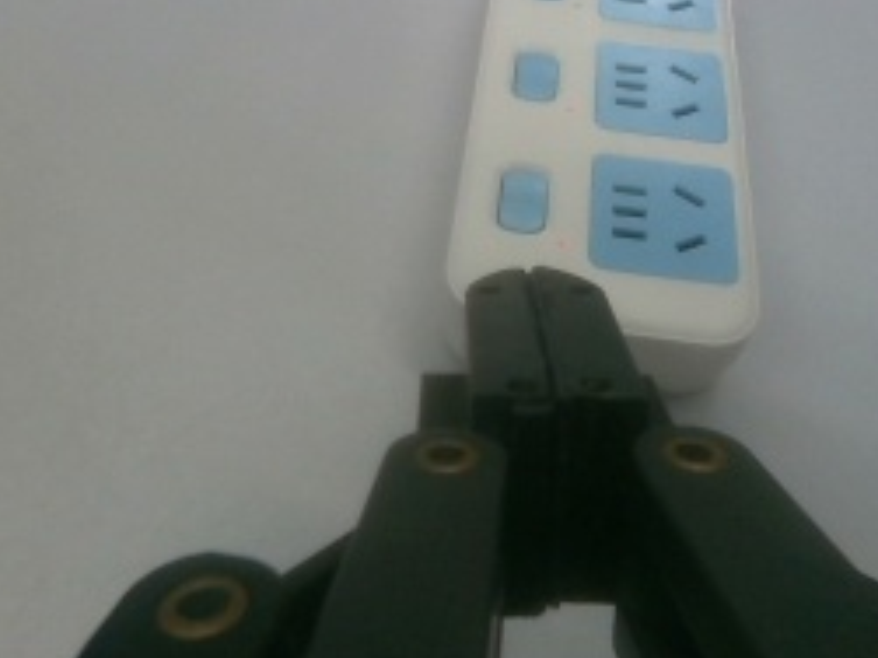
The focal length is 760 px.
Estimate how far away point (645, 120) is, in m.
0.195
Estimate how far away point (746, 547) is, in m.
0.060
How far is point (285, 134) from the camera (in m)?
0.227
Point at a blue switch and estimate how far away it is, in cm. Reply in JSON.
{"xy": [526, 183], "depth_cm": 18.3}
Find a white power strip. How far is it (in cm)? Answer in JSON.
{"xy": [603, 194], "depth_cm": 18.2}
